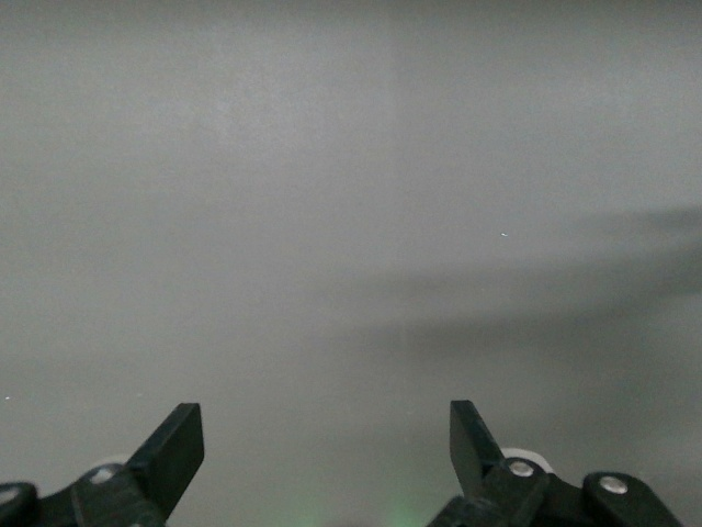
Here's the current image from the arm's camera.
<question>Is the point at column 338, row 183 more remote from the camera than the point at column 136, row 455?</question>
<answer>Yep.</answer>
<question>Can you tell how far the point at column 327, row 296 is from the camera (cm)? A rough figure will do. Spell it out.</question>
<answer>Fifty-eight centimetres.</answer>
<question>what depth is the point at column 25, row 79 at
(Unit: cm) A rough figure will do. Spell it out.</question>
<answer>Fifty-one centimetres.</answer>
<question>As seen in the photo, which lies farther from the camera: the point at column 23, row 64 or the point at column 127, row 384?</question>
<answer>The point at column 127, row 384.</answer>
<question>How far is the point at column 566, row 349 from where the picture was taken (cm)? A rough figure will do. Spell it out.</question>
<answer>Sixty centimetres.</answer>
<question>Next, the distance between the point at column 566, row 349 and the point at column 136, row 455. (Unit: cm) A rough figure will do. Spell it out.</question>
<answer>Sixty centimetres.</answer>
